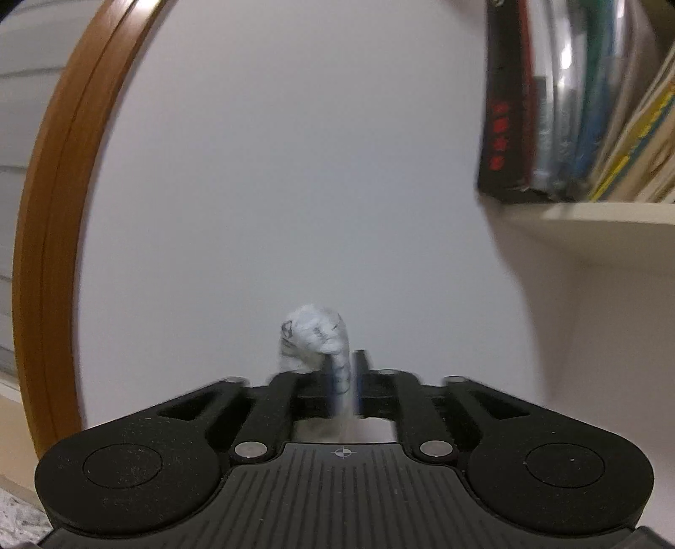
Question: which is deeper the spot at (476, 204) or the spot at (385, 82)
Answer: spot at (476, 204)

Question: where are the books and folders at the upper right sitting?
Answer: on a shelf

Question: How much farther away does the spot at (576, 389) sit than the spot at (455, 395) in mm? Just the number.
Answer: 303

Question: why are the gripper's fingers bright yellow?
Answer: They aren't yellow, the gripper's fingers are black.

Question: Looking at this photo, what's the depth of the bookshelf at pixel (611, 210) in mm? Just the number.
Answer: 202

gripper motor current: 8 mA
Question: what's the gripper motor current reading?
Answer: The gripper motor current reads 8 mA.

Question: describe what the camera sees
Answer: A black gripper in front of a plain pale wall, with a whitish crumpled-looking item between its fingers, a curved brown wooden frame on the left and a shelf of books or folders at the upper right.

